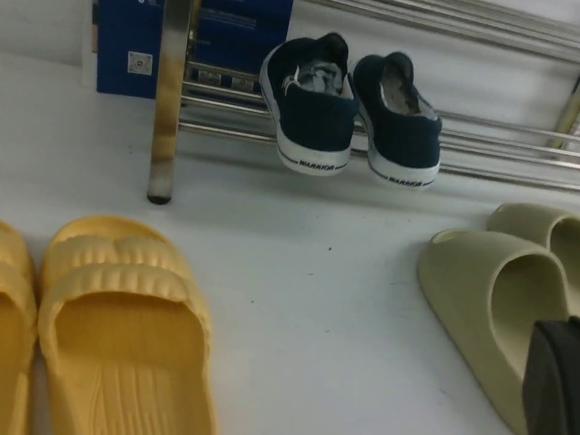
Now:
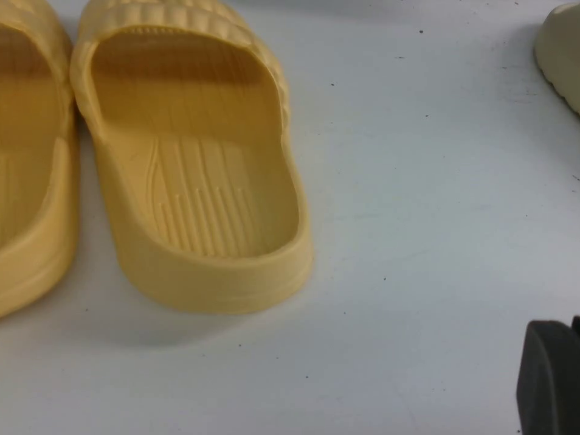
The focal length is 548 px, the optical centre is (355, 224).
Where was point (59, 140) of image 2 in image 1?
[21, 375]
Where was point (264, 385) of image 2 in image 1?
out of view
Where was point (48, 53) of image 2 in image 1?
[22, 307]
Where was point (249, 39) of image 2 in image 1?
[185, 293]
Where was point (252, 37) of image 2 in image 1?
[187, 289]
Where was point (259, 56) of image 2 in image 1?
[191, 307]
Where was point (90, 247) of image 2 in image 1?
out of view
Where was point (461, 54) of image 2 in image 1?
[360, 270]
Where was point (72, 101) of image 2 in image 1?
[36, 341]
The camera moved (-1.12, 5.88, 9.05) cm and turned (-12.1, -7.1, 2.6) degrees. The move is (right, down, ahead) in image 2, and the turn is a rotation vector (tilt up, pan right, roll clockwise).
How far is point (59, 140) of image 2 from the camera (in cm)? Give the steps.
Same point in image 1: (21, 375)
Lens distortion: small
Corrected for the turn = (21, 375) rotated by (12.1, 7.1, -2.6) degrees = (122, 262)
Disparity in y = 262 − 140 = 122 px
Pixels from centre = 262 − 224 = 38 px
Depth = (focal length × move down − pixels from centre × move ahead) ÷ disparity = (548 × 5.88 − 38 × 9.05) ÷ 122 = (3222.24 − 343.9) ÷ 122 = 2878.34 ÷ 122 = 23.6 cm
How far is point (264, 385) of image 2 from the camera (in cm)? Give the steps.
Same point in image 1: out of view, so can't triangulate
Depth ≈ 20.6 cm
